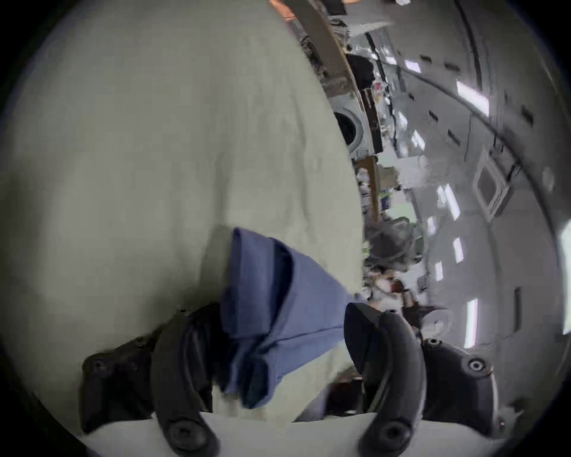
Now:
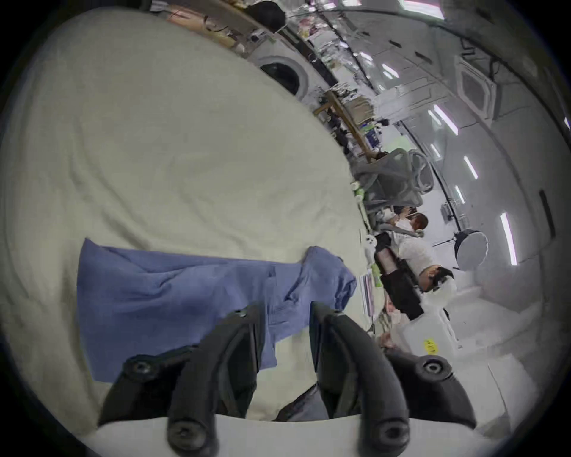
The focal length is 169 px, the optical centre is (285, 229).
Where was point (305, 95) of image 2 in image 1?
[354, 150]
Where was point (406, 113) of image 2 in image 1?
[420, 183]
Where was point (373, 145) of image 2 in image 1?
[383, 209]
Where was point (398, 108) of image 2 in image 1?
[414, 177]
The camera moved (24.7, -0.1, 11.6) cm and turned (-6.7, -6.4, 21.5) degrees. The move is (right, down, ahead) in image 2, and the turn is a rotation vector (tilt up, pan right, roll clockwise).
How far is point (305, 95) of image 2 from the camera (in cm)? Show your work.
Match in image 1: (354, 150)
Lens distortion: too large to triangulate
Depth by eye ≈ 99.3 cm
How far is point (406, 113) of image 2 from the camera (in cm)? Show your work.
Match in image 1: (420, 183)
Lens distortion: too large to triangulate
Depth by eye ≈ 430.1 cm
